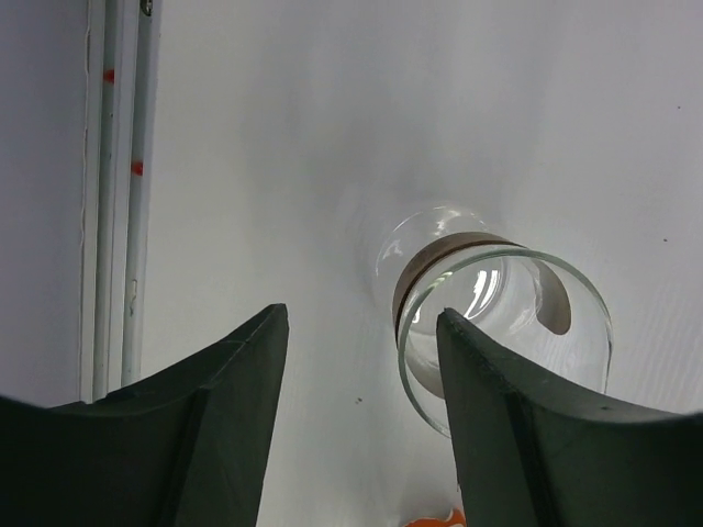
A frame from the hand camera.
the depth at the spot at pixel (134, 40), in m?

0.268 m

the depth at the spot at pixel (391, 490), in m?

0.302 m

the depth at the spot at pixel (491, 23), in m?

0.241 m

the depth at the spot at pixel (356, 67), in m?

0.248 m

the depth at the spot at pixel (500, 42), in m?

0.243 m

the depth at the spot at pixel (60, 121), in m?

0.275 m

